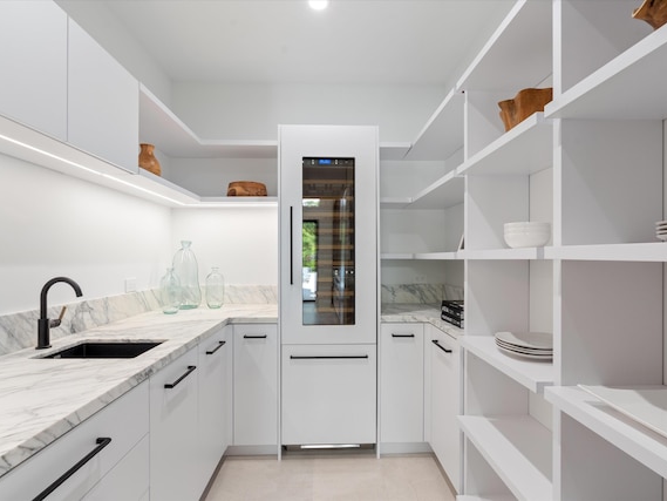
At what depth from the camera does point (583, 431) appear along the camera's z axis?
98cm

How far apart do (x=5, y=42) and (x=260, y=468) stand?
7.72ft

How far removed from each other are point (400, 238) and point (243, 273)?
1329 millimetres

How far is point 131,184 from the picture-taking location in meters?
2.02

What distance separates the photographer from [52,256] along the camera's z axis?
170 centimetres

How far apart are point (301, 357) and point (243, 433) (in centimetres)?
61

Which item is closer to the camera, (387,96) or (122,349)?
(122,349)

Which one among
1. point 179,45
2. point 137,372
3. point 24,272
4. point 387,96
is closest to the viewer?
point 137,372

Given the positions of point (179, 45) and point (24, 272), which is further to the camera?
point (179, 45)

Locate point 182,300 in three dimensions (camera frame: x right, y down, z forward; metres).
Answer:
(-1.10, 0.37, 2.64)

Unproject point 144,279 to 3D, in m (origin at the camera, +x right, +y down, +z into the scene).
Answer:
(-1.31, 0.20, 2.52)

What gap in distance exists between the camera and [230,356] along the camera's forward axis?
2.30 meters

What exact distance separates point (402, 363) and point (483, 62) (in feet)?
5.74

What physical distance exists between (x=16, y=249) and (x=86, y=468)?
1.06 meters

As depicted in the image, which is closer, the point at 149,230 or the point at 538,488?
the point at 538,488

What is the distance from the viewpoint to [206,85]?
2.97 meters

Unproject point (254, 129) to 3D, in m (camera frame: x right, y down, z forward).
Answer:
(-0.64, -0.98, 2.97)

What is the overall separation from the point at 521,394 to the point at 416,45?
2220 mm

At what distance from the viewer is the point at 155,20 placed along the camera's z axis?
7.20 feet

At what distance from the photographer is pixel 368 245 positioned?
7.92 ft

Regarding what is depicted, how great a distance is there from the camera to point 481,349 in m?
1.48

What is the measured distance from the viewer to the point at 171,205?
112 inches

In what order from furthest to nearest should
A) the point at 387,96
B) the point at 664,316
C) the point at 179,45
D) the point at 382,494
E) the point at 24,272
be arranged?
the point at 387,96, the point at 179,45, the point at 382,494, the point at 24,272, the point at 664,316
